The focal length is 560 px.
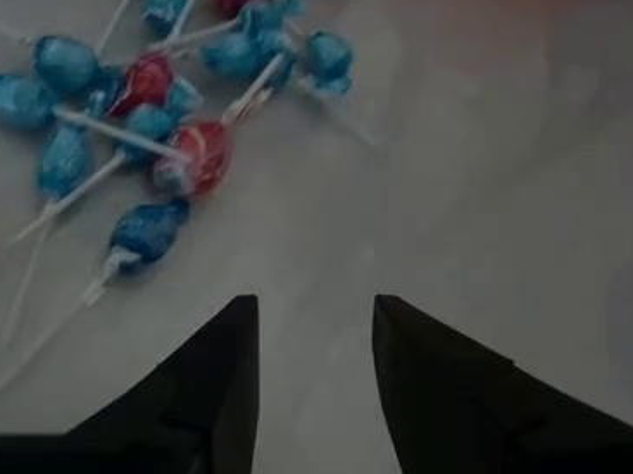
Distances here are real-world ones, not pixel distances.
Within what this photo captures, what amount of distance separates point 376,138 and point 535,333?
0.381ft

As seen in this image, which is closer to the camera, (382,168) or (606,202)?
(382,168)

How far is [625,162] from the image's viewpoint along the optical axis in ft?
1.152

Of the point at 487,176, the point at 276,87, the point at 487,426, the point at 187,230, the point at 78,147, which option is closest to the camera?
the point at 487,426

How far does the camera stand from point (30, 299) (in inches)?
6.99

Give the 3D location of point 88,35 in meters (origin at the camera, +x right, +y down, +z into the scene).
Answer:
(-0.098, -0.087, 0.230)

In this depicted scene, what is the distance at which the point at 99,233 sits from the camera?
0.643ft

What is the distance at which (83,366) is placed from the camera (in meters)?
0.176

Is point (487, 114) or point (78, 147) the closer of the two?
point (78, 147)

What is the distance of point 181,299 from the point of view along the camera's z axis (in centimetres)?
20.0

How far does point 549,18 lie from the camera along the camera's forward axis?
1.283 feet

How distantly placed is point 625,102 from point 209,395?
1.297 feet

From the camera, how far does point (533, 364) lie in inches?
10.08

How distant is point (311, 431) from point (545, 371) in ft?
0.386

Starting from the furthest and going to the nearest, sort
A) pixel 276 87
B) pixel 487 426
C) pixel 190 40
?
pixel 276 87 > pixel 190 40 > pixel 487 426

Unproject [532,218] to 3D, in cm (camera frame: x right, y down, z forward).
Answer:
(11.0, -1.0, 29.6)

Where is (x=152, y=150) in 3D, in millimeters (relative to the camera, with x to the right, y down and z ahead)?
(-60, -32, 199)

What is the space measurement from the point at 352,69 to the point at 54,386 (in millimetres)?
205

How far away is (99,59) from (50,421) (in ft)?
0.478

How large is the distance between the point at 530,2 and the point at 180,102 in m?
0.283

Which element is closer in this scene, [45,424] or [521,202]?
[45,424]

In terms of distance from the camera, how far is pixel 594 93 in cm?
37.2

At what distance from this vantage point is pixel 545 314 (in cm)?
27.2
